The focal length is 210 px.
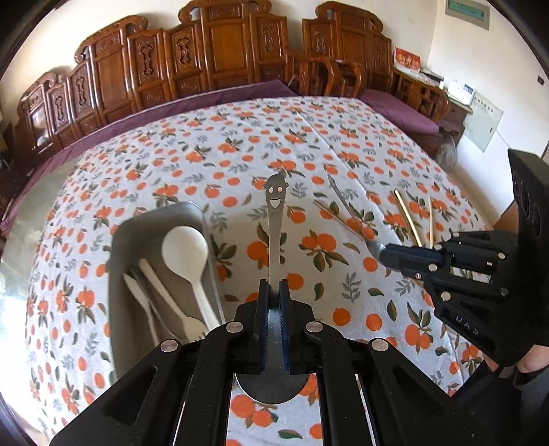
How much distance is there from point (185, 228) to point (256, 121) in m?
0.353

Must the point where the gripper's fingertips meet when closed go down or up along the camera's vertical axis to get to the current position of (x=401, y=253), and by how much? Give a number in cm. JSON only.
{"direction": "up", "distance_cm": 1.9}

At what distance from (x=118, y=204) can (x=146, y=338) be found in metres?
0.249

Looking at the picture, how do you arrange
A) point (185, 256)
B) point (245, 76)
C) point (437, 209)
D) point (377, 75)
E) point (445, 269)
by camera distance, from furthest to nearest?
point (377, 75) → point (245, 76) → point (437, 209) → point (185, 256) → point (445, 269)

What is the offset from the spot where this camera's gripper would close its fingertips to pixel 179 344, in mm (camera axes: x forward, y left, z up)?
(-64, 36, -8)

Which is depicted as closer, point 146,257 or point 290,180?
point 146,257

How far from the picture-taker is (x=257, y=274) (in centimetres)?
24.0

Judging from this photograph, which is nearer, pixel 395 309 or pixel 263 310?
pixel 263 310

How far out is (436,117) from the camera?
2.827ft

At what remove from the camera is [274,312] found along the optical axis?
11.0 centimetres

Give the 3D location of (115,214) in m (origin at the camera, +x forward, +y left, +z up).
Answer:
(0.291, 0.276, 0.032)

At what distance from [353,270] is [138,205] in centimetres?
34.5

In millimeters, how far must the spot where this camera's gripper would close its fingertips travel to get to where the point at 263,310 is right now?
40

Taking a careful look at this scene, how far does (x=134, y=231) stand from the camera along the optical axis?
229 mm

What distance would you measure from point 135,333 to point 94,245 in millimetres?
184

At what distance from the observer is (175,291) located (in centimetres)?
22.2

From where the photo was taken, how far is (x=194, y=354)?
69mm

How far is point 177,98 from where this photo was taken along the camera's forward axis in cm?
93.6

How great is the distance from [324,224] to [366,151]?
23.9cm

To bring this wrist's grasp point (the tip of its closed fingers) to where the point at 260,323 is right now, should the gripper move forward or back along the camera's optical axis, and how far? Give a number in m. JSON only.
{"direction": "back", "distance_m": 0.048}

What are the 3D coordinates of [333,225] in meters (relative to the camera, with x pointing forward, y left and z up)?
(0.283, -0.082, 0.011)

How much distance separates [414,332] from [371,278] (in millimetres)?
93

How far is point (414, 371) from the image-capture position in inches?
1.89

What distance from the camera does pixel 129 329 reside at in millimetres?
173

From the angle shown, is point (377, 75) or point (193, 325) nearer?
point (193, 325)

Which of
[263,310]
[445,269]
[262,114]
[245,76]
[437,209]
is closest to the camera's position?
[263,310]

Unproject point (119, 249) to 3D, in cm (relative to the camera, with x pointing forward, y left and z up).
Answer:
(20.8, 18.9, -1.9)
